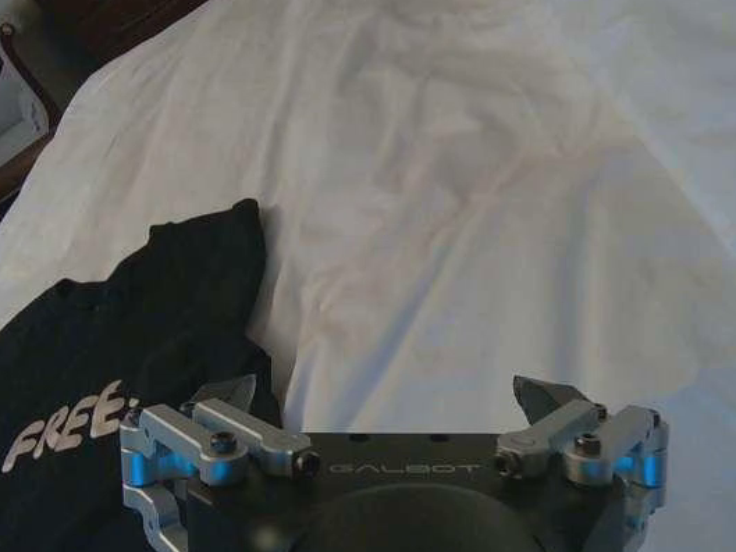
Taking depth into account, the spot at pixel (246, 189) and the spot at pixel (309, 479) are 53.2 cm apart.
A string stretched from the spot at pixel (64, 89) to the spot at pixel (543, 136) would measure 312.3 cm.
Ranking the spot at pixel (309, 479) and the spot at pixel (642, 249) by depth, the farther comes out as the spot at pixel (642, 249).
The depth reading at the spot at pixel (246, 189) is 62.1 cm.
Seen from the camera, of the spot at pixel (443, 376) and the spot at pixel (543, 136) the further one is the spot at pixel (543, 136).
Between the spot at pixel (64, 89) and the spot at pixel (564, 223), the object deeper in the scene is the spot at pixel (64, 89).
